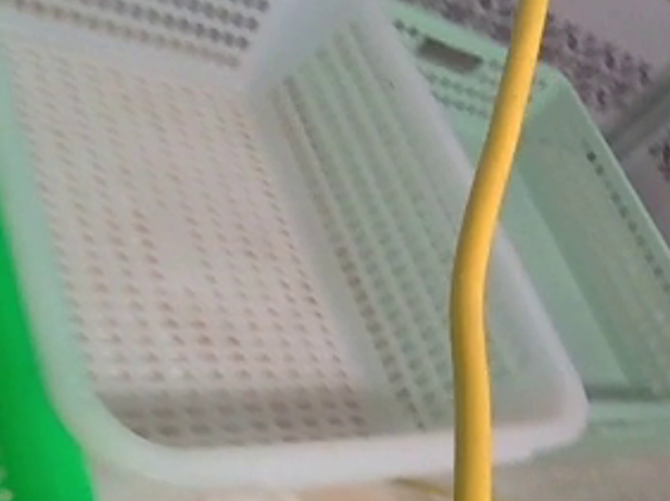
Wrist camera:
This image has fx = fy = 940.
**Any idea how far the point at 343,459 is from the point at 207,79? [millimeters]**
334 mm.

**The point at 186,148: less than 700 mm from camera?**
Yes.

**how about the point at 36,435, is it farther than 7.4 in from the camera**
Yes.

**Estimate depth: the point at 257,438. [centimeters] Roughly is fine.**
44 cm.

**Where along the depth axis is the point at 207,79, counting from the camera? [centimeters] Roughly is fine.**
59 cm.

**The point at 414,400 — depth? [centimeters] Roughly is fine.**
49 cm.

